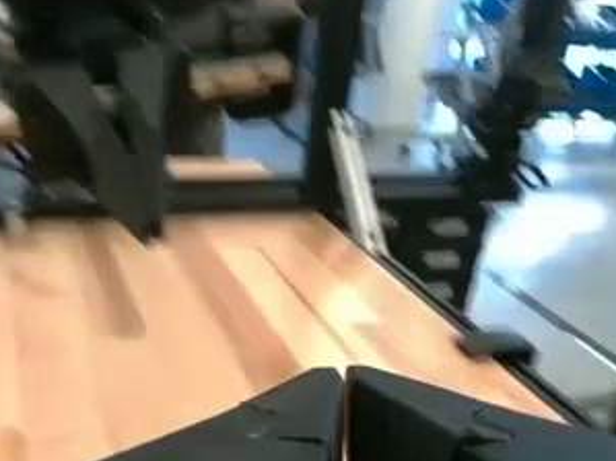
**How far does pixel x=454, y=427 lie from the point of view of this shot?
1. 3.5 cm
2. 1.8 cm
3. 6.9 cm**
3. 6.9 cm

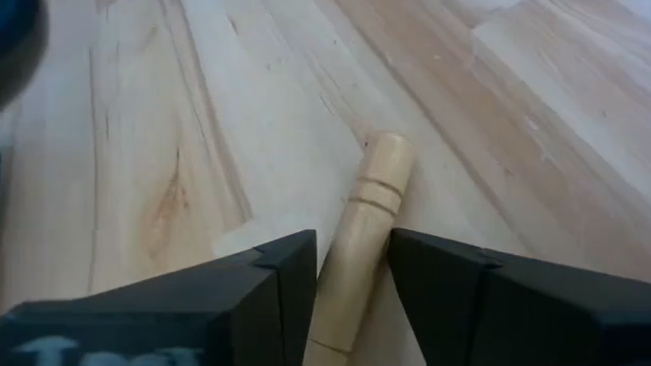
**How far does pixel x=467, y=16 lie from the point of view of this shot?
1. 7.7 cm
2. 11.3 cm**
2. 11.3 cm

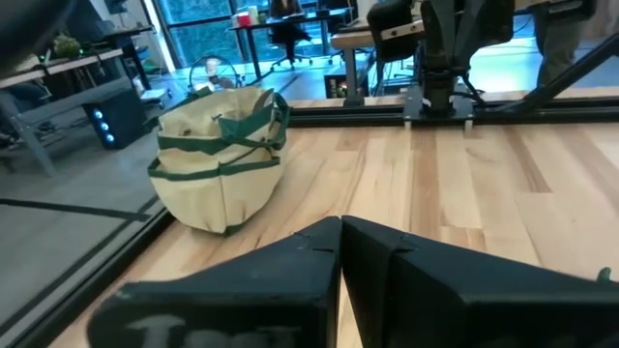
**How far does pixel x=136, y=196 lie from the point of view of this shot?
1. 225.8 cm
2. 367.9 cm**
1. 225.8 cm

